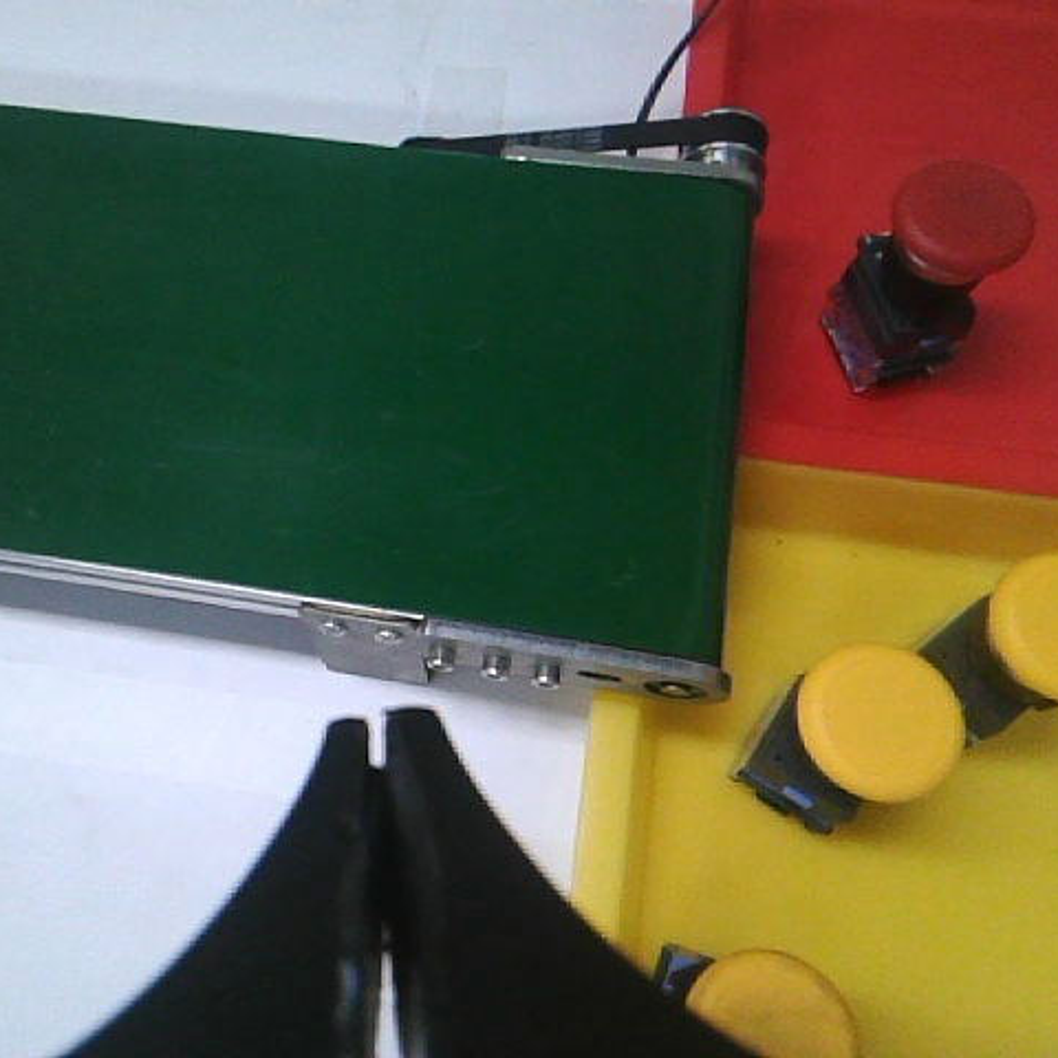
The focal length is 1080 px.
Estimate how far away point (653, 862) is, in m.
0.325
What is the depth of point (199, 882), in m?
0.335
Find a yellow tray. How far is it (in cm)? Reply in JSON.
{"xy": [942, 904], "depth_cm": 31.5}
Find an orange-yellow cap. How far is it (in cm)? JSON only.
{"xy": [761, 997], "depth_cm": 24.4}
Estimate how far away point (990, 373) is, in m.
0.377
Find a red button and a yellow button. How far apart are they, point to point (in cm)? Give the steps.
Red button: pixel (962, 214), depth ≈ 31.2 cm
Yellow button: pixel (878, 710), depth ≈ 26.4 cm
Offset in the image plane ≈ 14.0 cm
Depth offset = 31.2 - 26.4 = 4.8 cm
Distance = √(offset in the image plane² + depth offset²) = √(14.0² + 4.8²) = 14.8 cm
